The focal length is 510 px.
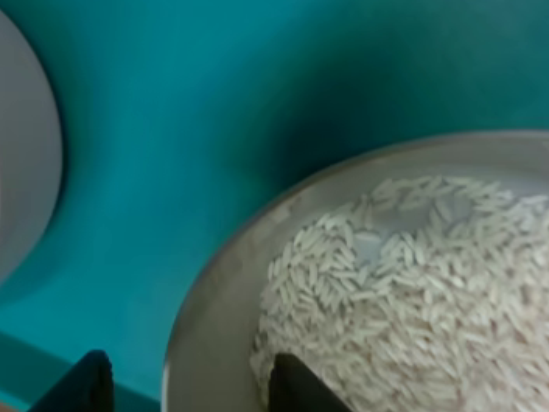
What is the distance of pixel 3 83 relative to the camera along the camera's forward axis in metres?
0.108

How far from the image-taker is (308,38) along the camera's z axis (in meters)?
0.129

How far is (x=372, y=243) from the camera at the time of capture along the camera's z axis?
13.1 cm

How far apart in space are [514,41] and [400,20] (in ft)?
0.082

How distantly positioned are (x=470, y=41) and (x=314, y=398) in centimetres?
9.0

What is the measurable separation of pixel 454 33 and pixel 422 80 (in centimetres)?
1.2

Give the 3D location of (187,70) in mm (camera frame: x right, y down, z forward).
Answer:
(-24, -37, 135)

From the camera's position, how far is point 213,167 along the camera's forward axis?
0.140 metres

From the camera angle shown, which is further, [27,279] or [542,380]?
[27,279]

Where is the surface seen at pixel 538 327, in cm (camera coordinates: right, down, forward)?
(5.9, 2.8, 12.7)

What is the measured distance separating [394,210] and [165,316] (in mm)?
75

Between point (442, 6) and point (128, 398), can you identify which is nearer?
point (442, 6)

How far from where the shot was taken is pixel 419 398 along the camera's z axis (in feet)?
0.436

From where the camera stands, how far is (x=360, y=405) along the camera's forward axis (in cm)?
13.4

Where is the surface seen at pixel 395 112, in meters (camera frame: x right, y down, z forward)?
(0.029, -0.023, 0.130)

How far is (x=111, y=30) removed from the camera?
13.5 centimetres

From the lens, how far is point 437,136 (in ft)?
0.426

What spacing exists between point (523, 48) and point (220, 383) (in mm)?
105

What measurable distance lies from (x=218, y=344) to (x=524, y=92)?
92 millimetres

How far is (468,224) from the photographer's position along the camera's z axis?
0.415ft
